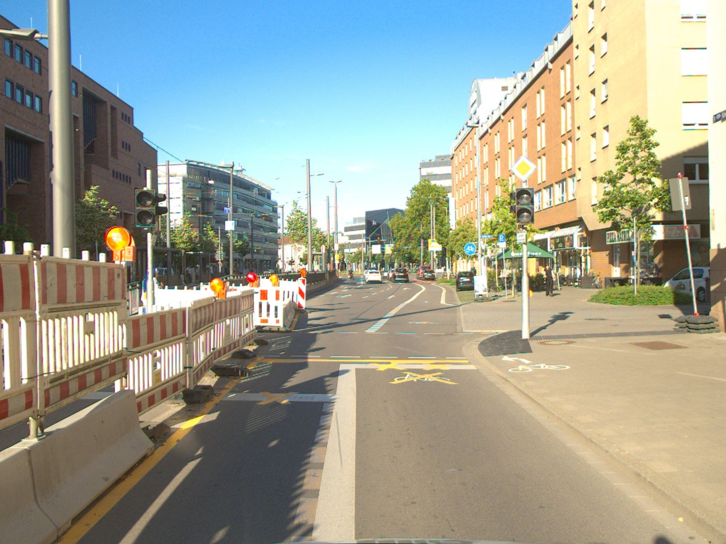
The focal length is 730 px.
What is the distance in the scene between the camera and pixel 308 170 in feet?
194

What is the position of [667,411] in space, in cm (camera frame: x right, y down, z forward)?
(304, 133, 726)

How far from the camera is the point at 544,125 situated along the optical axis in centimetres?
6332

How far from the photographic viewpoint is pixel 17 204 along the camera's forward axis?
6709 cm

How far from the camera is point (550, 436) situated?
22.1ft

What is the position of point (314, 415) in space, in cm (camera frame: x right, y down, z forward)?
(-51, 144, 773)

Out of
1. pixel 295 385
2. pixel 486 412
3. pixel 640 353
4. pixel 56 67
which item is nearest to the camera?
pixel 486 412

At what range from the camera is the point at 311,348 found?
1435cm

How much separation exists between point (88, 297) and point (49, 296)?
33.3 inches

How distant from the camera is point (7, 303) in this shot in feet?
13.2

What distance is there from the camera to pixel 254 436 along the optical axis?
680cm

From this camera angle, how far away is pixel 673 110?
126ft

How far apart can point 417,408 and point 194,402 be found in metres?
2.52

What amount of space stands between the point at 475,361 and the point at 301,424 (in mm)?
5790

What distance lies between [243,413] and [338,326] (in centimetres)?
1234

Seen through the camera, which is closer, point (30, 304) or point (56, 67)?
point (30, 304)

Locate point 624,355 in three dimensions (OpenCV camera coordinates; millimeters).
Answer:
(4179, 1274, 11647)

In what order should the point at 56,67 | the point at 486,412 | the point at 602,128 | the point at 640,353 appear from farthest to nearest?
the point at 602,128 > the point at 640,353 > the point at 56,67 > the point at 486,412

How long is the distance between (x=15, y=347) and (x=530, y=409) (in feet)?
18.6

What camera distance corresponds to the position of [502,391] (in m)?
9.32

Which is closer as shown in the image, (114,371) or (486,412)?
(114,371)

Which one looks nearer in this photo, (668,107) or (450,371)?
(450,371)

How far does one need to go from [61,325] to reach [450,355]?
30.4 ft
